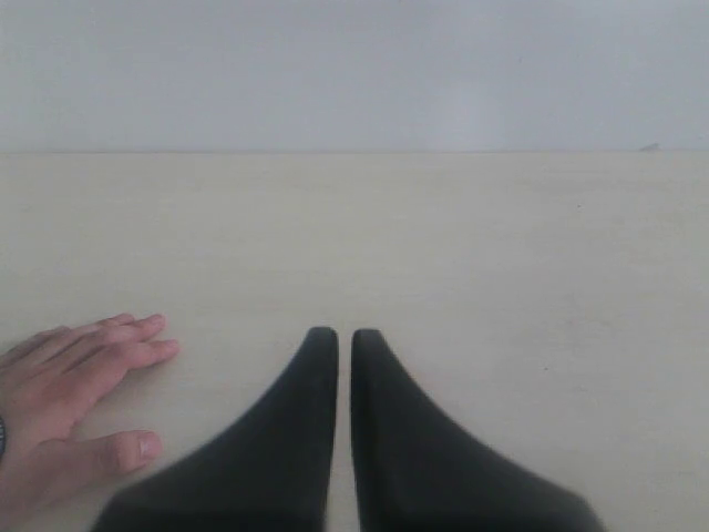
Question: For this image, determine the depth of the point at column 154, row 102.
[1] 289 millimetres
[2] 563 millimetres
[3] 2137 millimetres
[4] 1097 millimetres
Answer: [2] 563 millimetres

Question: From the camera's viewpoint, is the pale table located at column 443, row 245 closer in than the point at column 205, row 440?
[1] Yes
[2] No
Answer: [2] No

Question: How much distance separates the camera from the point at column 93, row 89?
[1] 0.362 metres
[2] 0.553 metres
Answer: [2] 0.553 metres

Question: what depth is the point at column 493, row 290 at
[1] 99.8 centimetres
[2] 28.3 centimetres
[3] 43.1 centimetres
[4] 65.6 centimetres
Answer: [3] 43.1 centimetres

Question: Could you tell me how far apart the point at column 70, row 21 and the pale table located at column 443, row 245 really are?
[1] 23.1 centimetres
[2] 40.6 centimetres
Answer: [2] 40.6 centimetres

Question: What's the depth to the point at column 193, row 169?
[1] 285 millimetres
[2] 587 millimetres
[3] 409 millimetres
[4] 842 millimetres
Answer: [2] 587 millimetres

